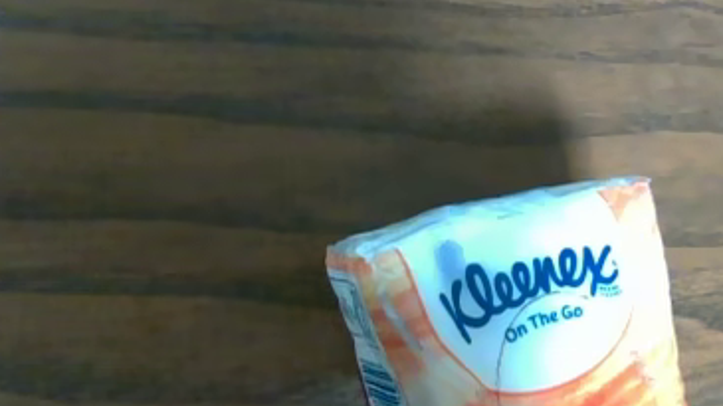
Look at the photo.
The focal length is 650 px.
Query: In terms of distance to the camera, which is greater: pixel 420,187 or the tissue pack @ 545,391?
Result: pixel 420,187
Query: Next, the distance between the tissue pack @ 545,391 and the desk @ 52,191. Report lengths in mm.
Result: 81
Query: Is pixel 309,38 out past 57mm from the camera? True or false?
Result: true
